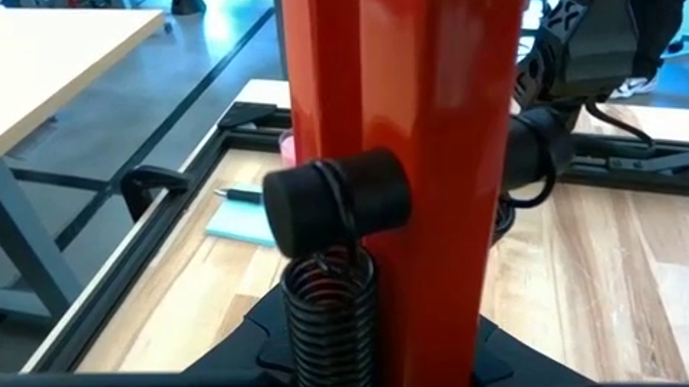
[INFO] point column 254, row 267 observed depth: 423 mm
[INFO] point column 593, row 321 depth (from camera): 376 mm
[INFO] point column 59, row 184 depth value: 1794 mm
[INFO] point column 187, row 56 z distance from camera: 2690 mm
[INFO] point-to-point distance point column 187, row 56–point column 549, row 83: 2613 mm
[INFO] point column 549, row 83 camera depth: 432 mm
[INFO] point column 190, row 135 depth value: 2041 mm
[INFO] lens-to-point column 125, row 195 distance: 492 mm
